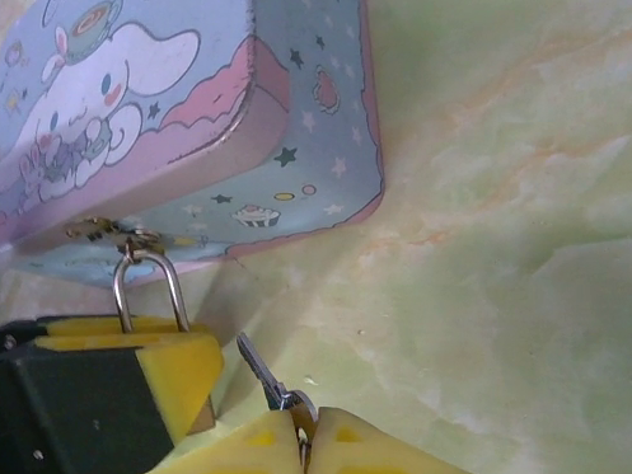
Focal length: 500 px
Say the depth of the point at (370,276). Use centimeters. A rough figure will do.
It's about 17 cm away.
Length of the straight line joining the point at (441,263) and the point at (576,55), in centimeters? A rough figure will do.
Looks like 7 cm.
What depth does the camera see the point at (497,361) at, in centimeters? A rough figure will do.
Approximately 14 cm.
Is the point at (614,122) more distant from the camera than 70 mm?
Yes
